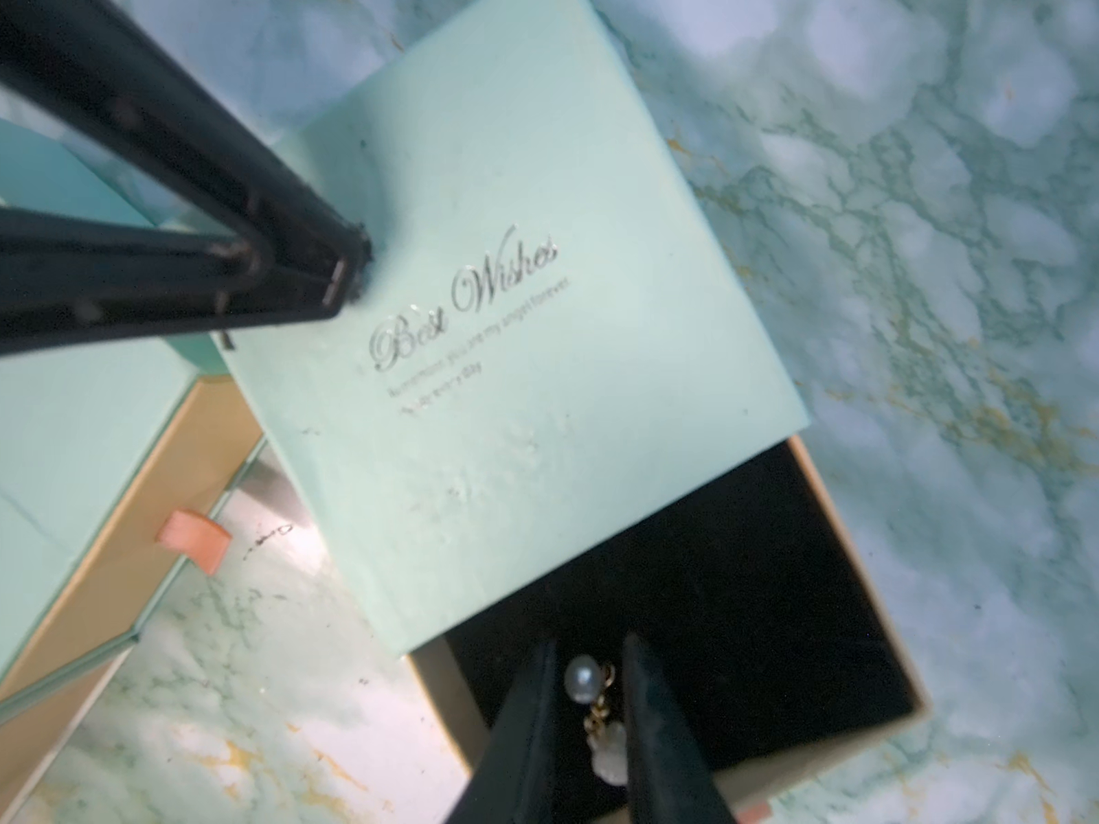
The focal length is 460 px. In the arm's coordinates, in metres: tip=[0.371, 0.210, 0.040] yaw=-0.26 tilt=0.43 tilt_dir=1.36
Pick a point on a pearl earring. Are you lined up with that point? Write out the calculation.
Pearl earring: at (582, 674)
Where the gripper would land: (578, 666)
Error right in the image ≈ 0.000 m
Error up in the image ≈ -0.001 m
Image right, in the arm's axes = (cos(yaw), sin(yaw)) = (cos(-0.26), sin(-0.26)) = (0.966, -0.257)
Image up, in the arm's axes = (-sin(yaw), cos(yaw)) = (0.257, 0.966)
Move = error right × image right + error up × image up = 0.000 × (0.966, -0.257) + (-0.001) × (0.257, 0.966) = (0.000, -0.001) m
Target = tip + move = (0.371, 0.210) + (0.000, -0.001) = (0.371, 0.209) m
Distance to move = √(0.000² + (-0.001)²) = 0.001 m
Lined up (within 0.02 m)? 0.001 < 0.02, so yes
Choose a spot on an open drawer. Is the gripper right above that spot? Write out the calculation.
Open drawer: at (782, 605)
Where the gripper would land: (578, 666)
Error right in the image ≈ 0.040 m
Error up in the image ≈ 0.015 m
Image right, in the arm's axes = (cos(yaw), sin(yaw)) = (cos(-0.26), sin(-0.26)) = (0.966, -0.257)
Image up, in the arm's axes = (-sin(yaw), cos(yaw)) = (0.257, 0.966)
Move = error right × image right + error up × image up = 0.040 × (0.966, -0.257) + 0.015 × (0.257, 0.966) = (0.042, 0.004) m
Target = tip + move = (0.371, 0.210) + (0.042, 0.004) = (0.413, 0.214) m
Distance to move = √(0.042² + 0.004²) = 0.042 m
Lined up (within 0.02 m)? 0.042 ≥ 0.02, so no
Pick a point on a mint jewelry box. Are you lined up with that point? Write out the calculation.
Mint jewelry box: at (496, 399)
Where the gripper would land: (578, 666)
Error right in the image ≈ -0.016 m
Error up in the image ≈ 0.052 m
Image right, in the arm's axes = (cos(yaw), sin(yaw)) = (cos(-0.26), sin(-0.26)) = (0.966, -0.257)
Image up, in the arm's axes = (-sin(yaw), cos(yaw)) = (0.257, 0.966)
Move = error right × image right + error up × image up = -0.016 × (0.966, -0.257) + 0.052 × (0.257, 0.966) = (-0.002, 0.054) m
Target = tip + move = (0.371, 0.210) + (-0.002, 0.054) = (0.369, 0.264) m
Distance to move = √((-0.002)² + 0.054²) = 0.054 m
Lined up (within 0.02 m)? 0.054 ≥ 0.02, so no
